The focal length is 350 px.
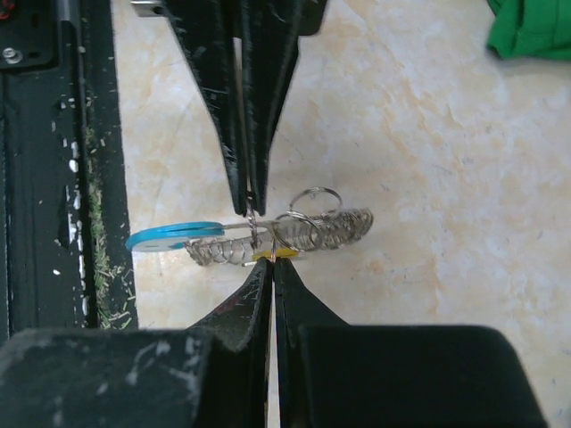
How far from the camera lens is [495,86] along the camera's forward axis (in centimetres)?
32.9

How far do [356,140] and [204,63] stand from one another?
23.3cm

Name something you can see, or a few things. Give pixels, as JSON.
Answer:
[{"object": "yellow-headed key", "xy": [278, 255]}, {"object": "keyring", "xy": [312, 232]}]

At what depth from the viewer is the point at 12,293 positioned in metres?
0.29

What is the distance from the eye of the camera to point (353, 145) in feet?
1.05

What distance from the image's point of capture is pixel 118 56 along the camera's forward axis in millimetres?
332

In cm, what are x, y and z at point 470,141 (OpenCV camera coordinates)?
(17.1, -7.0, 32.1)

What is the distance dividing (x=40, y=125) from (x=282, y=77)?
0.30 m

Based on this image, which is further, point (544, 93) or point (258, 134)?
point (544, 93)

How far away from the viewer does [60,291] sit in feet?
0.97

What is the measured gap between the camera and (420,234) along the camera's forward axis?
12.11 inches

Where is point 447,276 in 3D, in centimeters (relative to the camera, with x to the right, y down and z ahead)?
(14.1, 5.2, 30.2)

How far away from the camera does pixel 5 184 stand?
30.6 centimetres

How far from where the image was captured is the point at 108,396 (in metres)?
0.03

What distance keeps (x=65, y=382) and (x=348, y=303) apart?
0.28m

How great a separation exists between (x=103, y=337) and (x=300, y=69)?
13.15 inches

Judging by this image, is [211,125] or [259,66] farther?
[211,125]
